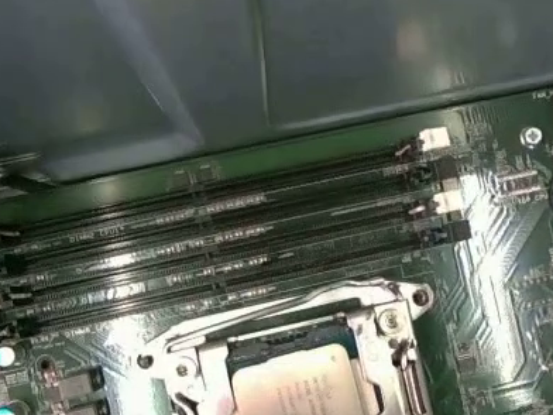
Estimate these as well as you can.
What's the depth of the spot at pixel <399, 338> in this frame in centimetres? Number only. 18.2
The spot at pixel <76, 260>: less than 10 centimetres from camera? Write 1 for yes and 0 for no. 0
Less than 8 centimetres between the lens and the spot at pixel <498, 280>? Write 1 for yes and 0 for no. 0
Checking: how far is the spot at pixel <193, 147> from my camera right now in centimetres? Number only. 19.2
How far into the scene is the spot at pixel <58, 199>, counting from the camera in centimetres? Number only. 19.4
